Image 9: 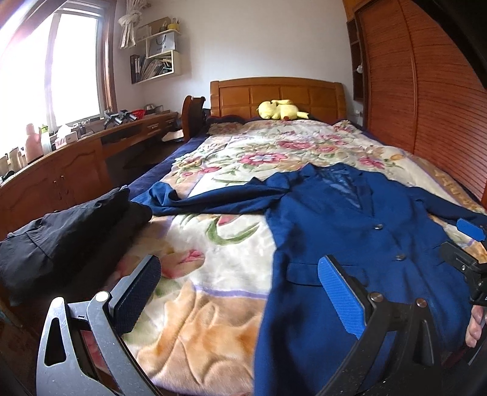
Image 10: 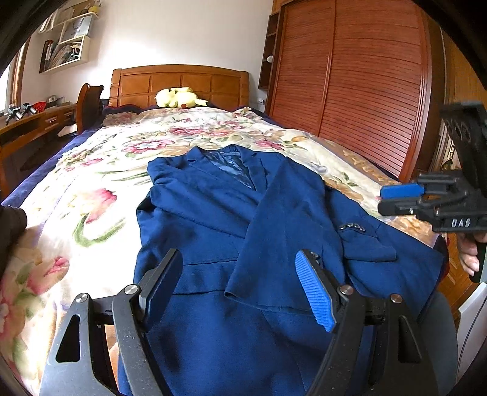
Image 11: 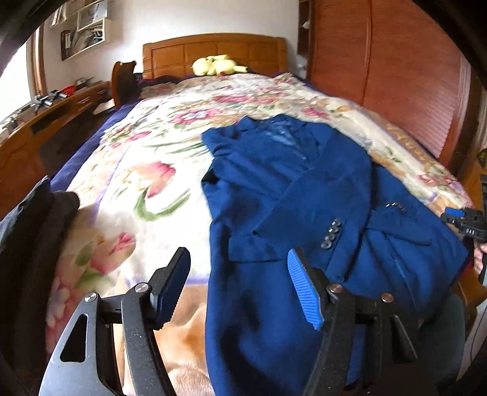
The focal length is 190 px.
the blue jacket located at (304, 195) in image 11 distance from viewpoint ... 0.282 m.
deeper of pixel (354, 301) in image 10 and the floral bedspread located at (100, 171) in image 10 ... The floral bedspread located at (100, 171) in image 10.
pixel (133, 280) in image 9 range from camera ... 0.081 m.
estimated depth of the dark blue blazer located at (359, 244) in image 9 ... 0.277 m.
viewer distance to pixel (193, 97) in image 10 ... 1.392 m.
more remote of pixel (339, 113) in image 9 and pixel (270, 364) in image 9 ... Pixel (339, 113) in image 9.
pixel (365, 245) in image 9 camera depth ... 0.270 m.
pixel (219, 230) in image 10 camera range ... 0.266 m.
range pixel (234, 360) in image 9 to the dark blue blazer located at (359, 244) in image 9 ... 0.271 m.
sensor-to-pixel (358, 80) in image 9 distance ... 1.328 m.
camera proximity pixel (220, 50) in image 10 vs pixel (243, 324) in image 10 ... Pixel (243, 324) in image 10.
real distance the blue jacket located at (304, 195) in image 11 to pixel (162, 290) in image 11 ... 0.257 m.
